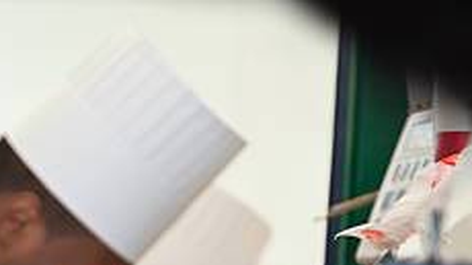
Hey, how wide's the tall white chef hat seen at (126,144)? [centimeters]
23.7 centimeters
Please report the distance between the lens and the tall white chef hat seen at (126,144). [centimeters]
355.3 centimeters
